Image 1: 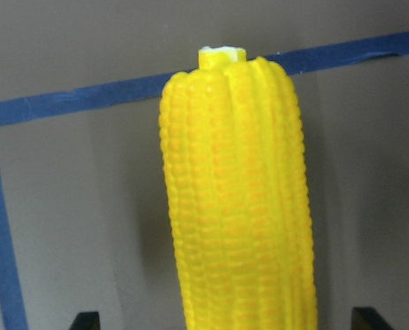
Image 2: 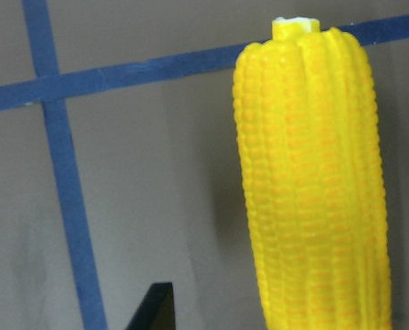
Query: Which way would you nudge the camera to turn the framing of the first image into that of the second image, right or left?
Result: Left.
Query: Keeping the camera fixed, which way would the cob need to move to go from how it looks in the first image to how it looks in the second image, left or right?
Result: Right.
